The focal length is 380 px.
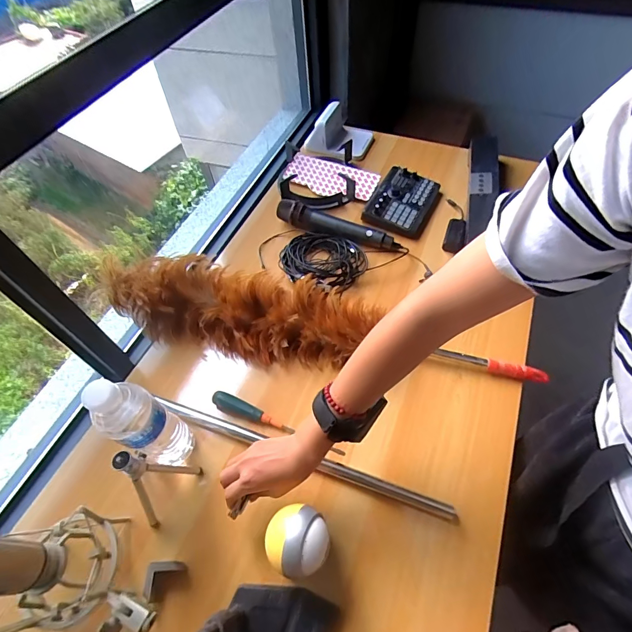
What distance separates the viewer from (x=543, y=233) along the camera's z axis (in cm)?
24.1

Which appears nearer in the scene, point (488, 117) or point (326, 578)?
point (326, 578)

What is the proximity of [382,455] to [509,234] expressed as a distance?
0.398 meters

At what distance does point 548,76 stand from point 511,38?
19.6cm

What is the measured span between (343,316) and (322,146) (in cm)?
59.0

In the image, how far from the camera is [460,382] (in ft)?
1.975

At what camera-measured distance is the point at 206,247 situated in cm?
96.5

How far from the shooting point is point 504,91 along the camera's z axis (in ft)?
4.645

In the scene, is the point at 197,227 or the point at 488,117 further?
the point at 488,117

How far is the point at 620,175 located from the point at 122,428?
0.465 metres

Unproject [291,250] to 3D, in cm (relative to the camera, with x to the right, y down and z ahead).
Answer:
(-4.8, -13.0, 74.5)

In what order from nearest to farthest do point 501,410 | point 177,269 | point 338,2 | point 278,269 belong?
point 501,410, point 177,269, point 278,269, point 338,2

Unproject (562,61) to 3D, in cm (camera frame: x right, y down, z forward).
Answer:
(89.6, -92.6, 136.7)

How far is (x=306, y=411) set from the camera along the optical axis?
579 millimetres

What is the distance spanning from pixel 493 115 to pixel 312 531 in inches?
62.93

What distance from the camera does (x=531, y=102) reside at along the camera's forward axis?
141.8 cm

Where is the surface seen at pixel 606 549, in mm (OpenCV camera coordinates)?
(286, 231, 370)

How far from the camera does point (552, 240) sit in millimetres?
238

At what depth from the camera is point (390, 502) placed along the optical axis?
51.1cm

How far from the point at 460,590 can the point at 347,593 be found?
138 mm

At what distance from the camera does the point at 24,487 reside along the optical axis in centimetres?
63.5

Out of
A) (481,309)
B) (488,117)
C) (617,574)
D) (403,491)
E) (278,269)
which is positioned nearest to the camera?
(481,309)

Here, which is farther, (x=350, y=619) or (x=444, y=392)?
(x=444, y=392)
